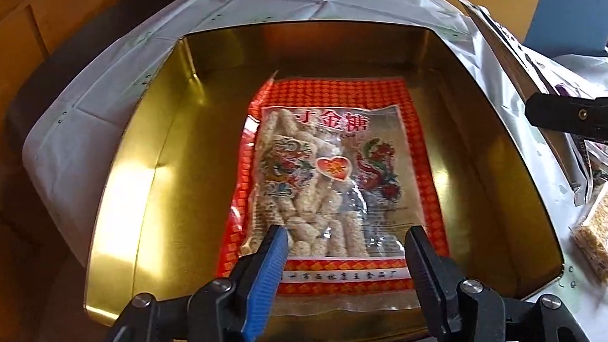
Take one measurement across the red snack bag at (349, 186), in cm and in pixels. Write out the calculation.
Real span ≈ 13.8 cm
Edges: (236, 186), (433, 186)
Apparent span = 433 - 236 = 197 px
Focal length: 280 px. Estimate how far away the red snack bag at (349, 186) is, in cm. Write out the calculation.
Distance = focal length * real span / apparent span = 280 * 13.8 / 197 = 19.6 cm
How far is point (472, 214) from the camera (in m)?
0.194
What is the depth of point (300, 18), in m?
0.369
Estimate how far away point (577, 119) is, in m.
0.101
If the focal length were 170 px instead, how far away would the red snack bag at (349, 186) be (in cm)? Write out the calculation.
Distance = focal length * real span / apparent span = 170 * 13.8 / 197 = 11.9 cm
